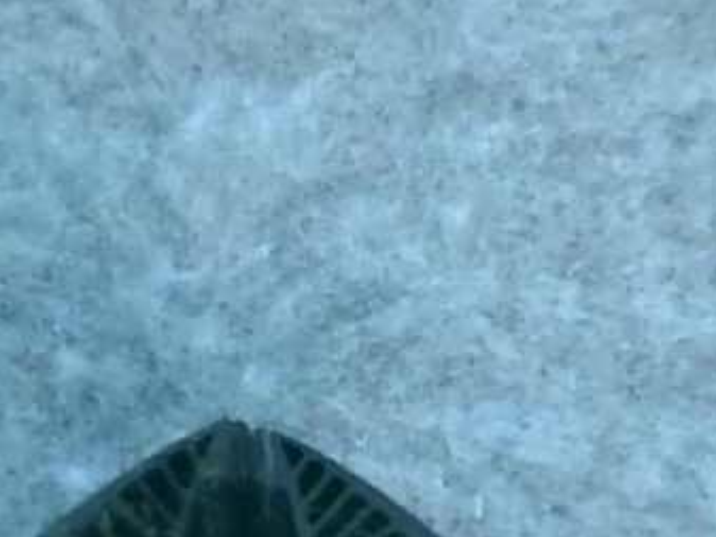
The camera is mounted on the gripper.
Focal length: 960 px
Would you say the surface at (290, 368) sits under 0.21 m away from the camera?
Yes.
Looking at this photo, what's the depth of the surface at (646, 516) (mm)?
134 mm.
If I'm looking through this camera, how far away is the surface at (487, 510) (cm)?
13.4 cm.
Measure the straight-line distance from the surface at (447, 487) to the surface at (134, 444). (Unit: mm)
45 mm.
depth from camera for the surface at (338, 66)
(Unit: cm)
14.5 cm.
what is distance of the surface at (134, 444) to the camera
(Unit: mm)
136 mm.
